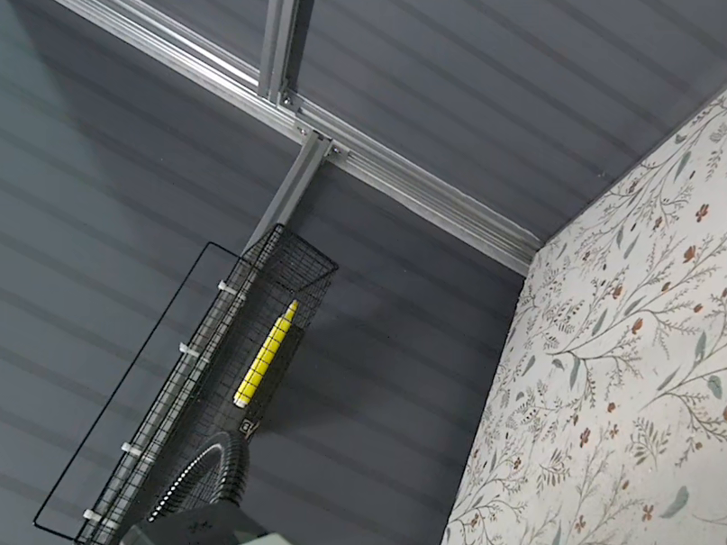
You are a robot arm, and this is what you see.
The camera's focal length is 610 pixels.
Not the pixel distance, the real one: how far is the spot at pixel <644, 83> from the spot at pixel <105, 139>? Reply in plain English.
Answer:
approx 69.5 cm
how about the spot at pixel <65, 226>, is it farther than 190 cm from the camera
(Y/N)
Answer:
N
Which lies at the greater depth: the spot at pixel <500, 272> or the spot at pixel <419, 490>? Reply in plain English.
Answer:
Farther: the spot at pixel <500, 272>
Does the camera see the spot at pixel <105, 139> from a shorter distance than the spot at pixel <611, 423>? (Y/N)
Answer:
N
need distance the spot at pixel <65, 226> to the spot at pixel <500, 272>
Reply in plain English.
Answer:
Roughly 60.1 cm.
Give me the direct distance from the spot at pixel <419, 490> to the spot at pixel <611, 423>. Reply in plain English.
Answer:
They're about 37.6 cm apart.
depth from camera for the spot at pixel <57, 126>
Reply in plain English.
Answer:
Estimated at 87.7 cm.
